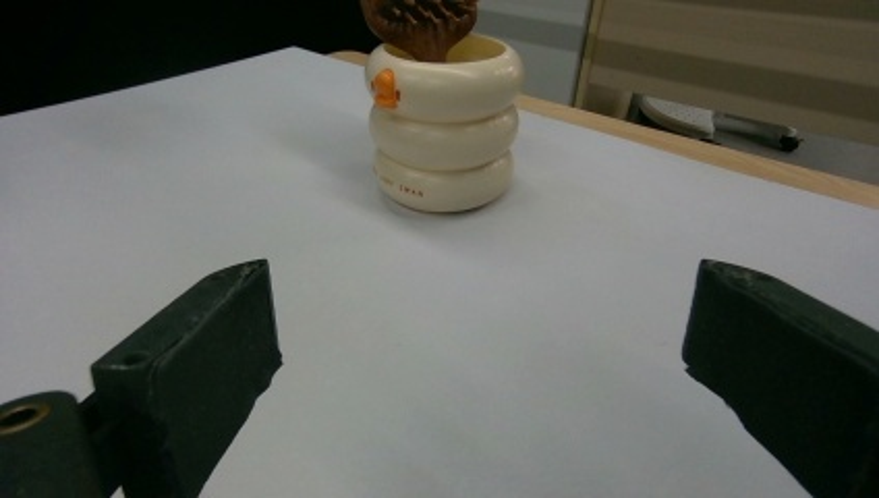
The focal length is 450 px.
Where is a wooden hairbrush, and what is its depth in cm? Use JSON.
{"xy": [421, 25], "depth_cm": 27.9}
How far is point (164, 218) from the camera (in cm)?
30.5
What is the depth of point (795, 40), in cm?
108.5
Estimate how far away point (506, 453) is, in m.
0.179
